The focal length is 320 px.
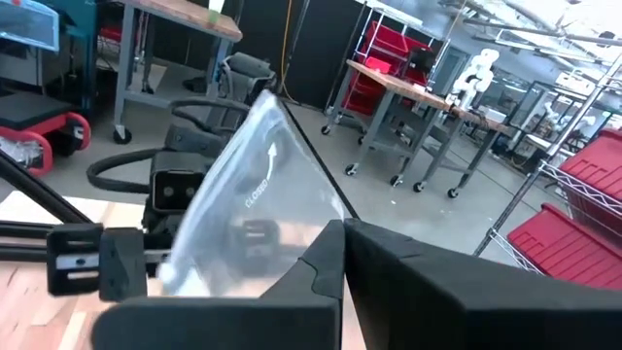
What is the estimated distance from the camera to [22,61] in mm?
1845

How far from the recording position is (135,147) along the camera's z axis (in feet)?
7.47

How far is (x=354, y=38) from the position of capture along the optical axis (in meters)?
4.16

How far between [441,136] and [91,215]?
349.3 cm

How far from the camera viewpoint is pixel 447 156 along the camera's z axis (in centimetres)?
412.5

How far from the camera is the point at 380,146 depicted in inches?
132.54

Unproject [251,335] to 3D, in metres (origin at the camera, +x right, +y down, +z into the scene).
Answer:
(-0.007, 0.018, 0.036)

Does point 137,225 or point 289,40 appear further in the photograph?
point 289,40

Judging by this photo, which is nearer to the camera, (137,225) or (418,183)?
(137,225)

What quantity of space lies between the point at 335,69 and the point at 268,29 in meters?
1.03

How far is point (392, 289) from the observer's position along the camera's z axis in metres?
0.06

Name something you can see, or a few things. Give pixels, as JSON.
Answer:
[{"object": "clear plastic bag", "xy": [255, 210]}]

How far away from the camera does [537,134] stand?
13.904 feet

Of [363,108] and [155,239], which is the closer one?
[155,239]

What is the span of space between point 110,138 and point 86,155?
307 mm

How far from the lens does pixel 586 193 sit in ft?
3.43

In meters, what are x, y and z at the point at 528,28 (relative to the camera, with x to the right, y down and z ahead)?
(3.003, -2.061, 4.332)

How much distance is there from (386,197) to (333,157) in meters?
0.79
